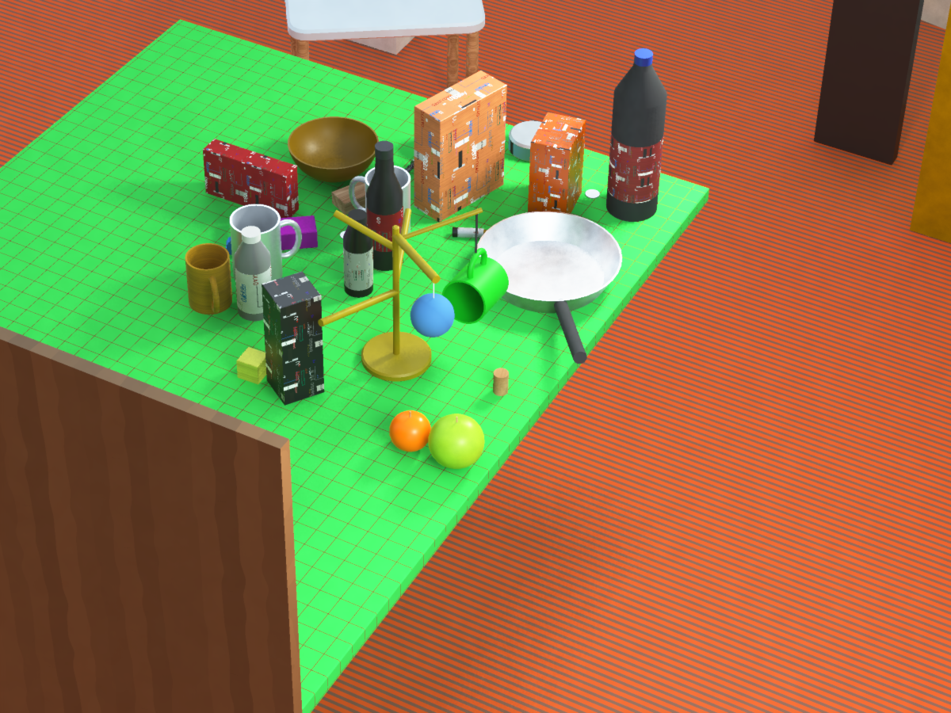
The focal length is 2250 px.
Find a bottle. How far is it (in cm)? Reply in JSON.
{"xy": [636, 142], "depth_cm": 373.8}
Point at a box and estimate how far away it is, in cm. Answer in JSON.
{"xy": [293, 337], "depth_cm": 339.4}
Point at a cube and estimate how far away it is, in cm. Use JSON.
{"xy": [252, 365], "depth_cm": 348.6}
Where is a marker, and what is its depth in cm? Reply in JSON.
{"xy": [467, 232], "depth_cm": 379.1}
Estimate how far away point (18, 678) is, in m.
3.251
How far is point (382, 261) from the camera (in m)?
3.716
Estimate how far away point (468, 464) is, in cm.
334.3
